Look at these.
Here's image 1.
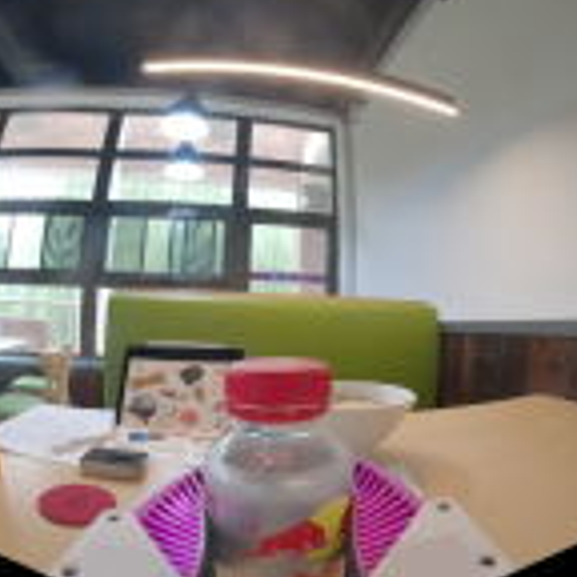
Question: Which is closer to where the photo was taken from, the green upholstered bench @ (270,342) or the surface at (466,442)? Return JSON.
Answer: {"result": "surface at (466,442)"}

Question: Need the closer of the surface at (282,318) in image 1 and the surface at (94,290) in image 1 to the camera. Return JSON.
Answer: {"result": "surface at (282,318) in image 1"}

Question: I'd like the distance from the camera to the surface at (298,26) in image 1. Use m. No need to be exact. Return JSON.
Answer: {"result_m": 2.2}

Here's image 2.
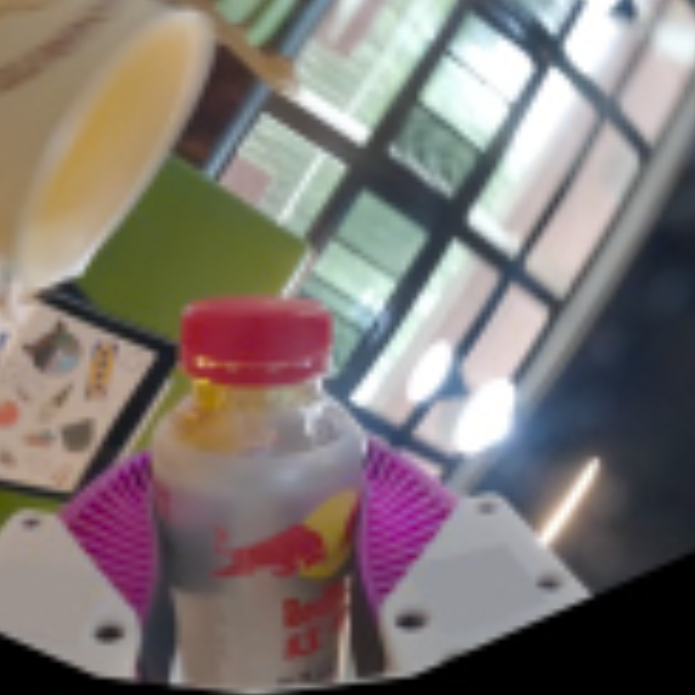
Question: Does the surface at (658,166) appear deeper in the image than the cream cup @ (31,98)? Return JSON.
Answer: {"result": true}

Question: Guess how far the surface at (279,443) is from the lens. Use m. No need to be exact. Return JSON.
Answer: {"result_m": 0.1}

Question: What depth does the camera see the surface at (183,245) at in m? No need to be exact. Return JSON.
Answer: {"result_m": 1.0}

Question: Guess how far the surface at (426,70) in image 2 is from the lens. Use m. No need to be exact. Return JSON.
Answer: {"result_m": 2.6}

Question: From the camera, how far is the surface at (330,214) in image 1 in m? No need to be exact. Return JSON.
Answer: {"result_m": 3.4}

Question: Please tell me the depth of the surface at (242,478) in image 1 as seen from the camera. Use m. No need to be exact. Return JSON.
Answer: {"result_m": 0.1}

